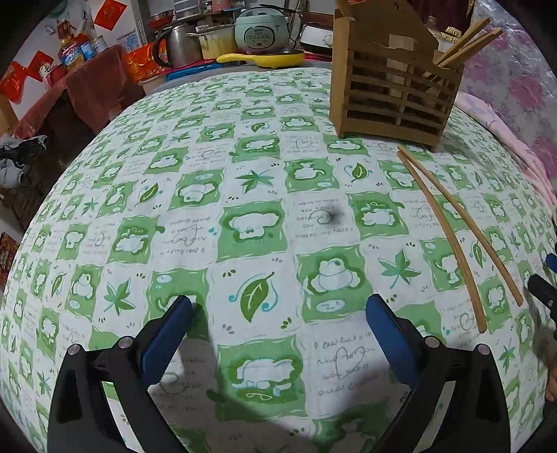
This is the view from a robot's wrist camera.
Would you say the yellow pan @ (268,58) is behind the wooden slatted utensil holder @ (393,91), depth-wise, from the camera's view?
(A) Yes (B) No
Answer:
(A) Yes
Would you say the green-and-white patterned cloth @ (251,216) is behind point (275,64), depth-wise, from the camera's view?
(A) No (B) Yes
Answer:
(A) No
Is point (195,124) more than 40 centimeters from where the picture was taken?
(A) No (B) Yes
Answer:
(A) No
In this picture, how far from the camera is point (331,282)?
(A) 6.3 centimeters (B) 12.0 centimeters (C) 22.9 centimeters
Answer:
(B) 12.0 centimeters
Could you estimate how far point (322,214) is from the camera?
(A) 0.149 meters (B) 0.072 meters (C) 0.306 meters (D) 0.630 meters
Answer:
(A) 0.149 meters
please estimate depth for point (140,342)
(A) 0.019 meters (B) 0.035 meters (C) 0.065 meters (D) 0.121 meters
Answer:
(C) 0.065 meters
